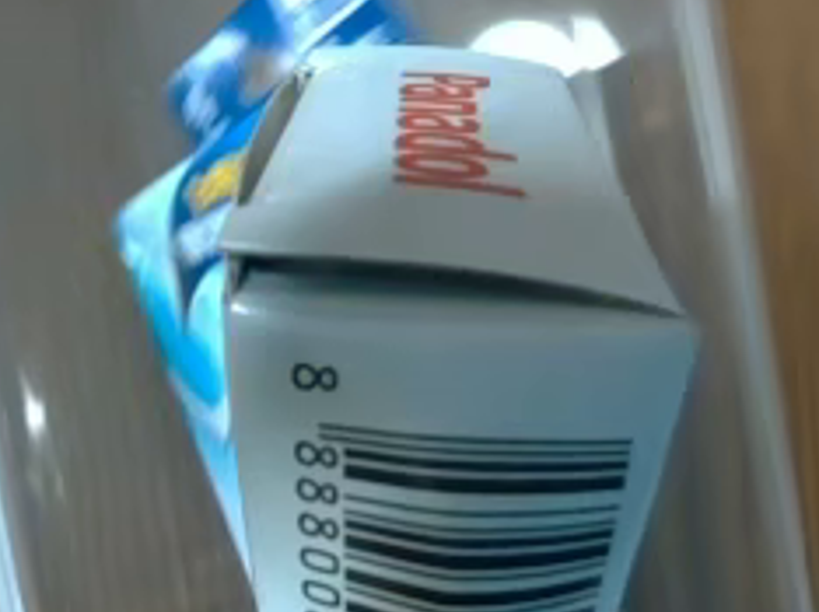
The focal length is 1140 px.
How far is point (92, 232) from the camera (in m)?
0.253
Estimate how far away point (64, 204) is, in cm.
25.1
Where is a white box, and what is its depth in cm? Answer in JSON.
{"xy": [456, 326], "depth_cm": 5.3}
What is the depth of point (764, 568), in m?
0.316
